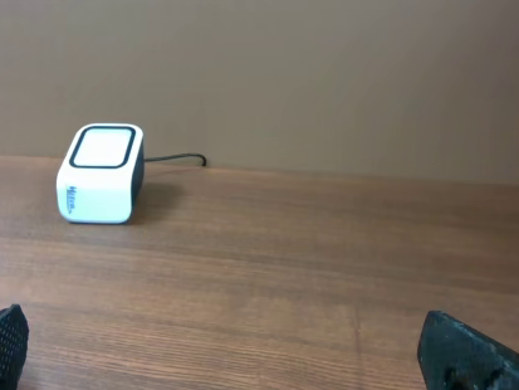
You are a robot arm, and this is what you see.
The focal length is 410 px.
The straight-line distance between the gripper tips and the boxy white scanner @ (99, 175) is 412 mm.
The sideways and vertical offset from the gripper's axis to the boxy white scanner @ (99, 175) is 148 mm to the left and 123 mm down.
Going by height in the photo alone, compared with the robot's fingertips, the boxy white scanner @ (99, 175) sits higher.
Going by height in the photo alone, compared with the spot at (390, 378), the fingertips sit higher.
